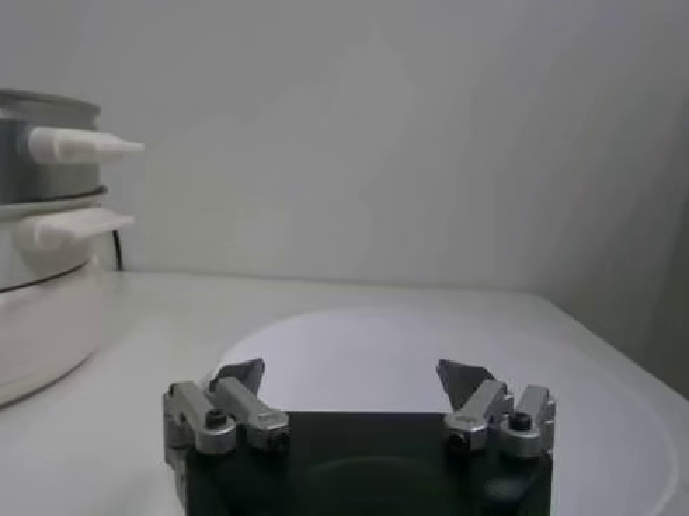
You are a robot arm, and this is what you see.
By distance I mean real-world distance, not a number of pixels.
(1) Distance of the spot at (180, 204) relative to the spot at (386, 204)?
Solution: ~11.9 inches
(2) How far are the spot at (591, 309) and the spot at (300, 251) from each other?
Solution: ~18.0 inches
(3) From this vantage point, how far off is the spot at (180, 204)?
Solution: ~26.2 inches
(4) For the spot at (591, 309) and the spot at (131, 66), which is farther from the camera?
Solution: the spot at (591, 309)
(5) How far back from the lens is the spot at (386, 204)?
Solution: ~26.4 inches
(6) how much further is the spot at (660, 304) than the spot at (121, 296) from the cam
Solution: ~5.2 inches
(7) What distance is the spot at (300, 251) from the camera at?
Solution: ~27.0 inches
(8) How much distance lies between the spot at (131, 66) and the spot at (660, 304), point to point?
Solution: ~33.7 inches
